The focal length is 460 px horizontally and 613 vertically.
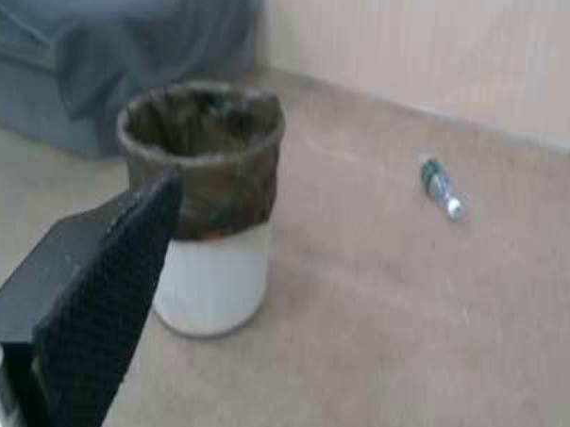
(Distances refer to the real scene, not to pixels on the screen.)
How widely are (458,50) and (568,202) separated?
1.764ft

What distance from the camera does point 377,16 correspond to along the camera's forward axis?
1.557 meters

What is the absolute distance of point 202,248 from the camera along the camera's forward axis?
70.3 centimetres

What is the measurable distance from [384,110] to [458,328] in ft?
2.762

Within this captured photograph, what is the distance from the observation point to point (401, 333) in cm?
78.7

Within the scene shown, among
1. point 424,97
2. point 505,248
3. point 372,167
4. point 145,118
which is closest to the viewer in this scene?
point 145,118

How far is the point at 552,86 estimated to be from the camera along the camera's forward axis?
1.371 meters

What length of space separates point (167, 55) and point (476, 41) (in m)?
0.963

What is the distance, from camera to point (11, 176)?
44.89 inches

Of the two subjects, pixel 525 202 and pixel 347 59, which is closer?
pixel 525 202

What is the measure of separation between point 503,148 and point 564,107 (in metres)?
0.246

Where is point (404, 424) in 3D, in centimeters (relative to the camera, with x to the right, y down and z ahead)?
(17.1, 22.6, 65.6)

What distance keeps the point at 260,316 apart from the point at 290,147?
541mm

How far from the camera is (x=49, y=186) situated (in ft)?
3.661

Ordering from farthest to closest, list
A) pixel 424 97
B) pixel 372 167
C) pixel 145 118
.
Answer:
1. pixel 424 97
2. pixel 372 167
3. pixel 145 118

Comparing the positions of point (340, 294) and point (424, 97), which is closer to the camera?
point (340, 294)

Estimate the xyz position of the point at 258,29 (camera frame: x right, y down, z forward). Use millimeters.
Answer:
(-103, -540, 1795)

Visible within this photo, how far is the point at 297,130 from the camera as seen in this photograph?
1361mm

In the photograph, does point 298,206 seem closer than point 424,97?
Yes

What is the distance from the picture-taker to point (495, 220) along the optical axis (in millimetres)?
1066

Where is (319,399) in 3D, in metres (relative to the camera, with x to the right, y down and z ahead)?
(0.052, 0.203, 0.688)

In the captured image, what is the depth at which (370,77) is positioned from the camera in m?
1.653

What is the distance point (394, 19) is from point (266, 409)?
3.900ft
